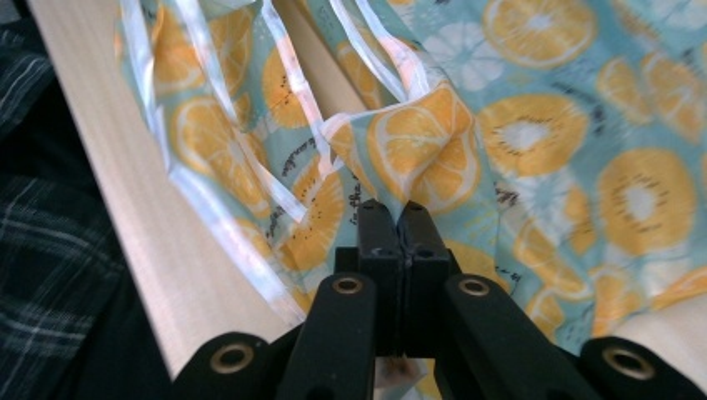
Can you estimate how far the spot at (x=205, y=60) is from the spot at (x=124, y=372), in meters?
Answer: 0.182m.
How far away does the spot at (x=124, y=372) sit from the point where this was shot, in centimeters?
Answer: 20.5cm.
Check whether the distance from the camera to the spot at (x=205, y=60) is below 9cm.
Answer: No.
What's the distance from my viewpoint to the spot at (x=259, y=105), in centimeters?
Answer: 16.3cm.
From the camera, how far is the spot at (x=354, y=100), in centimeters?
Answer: 19.4cm.
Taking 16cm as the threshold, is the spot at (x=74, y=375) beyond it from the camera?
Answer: Yes.
